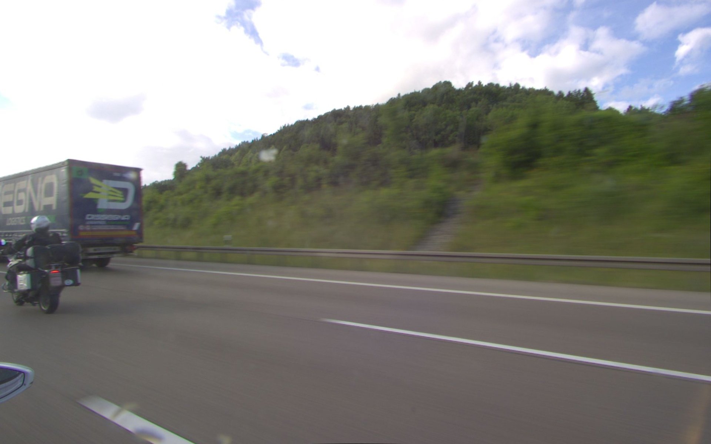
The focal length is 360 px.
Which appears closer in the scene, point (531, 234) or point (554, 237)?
point (554, 237)

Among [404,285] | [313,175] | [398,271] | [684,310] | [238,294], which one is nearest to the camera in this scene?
[684,310]

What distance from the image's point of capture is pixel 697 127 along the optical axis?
18818 millimetres

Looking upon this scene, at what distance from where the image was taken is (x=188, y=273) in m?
13.4

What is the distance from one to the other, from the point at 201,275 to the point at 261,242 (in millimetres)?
9788

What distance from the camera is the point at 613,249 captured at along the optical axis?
13933mm

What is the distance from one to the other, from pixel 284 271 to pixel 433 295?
7146 millimetres

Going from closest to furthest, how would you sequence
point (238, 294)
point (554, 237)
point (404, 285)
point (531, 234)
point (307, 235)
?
point (238, 294)
point (404, 285)
point (554, 237)
point (531, 234)
point (307, 235)

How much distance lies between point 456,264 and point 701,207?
10.2 meters

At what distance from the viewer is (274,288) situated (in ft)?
31.7

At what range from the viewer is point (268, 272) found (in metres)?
13.5

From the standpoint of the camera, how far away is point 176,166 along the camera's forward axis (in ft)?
149

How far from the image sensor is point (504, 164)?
2315cm

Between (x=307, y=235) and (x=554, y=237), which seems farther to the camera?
(x=307, y=235)

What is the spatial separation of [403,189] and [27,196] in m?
19.9

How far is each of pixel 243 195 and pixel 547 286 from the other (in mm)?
31813

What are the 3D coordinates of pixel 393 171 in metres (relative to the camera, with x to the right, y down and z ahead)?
(2.79, -4.14, 27.19)

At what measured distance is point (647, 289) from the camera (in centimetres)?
960

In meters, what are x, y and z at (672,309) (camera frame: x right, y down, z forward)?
(5.99, 1.47, 6.87)

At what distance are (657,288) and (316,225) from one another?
17470 mm

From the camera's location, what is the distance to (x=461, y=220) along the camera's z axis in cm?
1998

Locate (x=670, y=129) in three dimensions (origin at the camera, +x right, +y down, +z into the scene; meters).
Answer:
(16.52, -5.01, 19.12)

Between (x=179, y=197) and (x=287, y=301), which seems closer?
(x=287, y=301)
